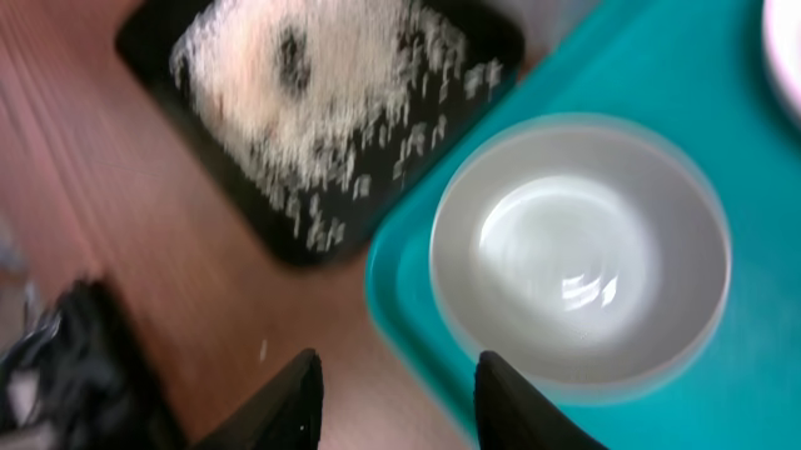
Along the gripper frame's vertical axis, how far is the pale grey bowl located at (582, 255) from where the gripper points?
down by 3.2 cm
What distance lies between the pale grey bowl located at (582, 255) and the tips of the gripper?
15.4 cm
